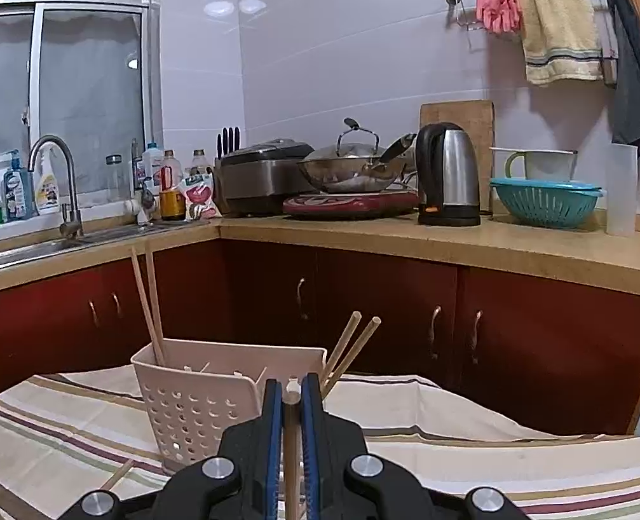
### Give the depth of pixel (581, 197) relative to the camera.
72.7 cm

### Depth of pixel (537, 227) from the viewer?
81.5 cm

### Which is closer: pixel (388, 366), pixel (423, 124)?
Pixel (388, 366)

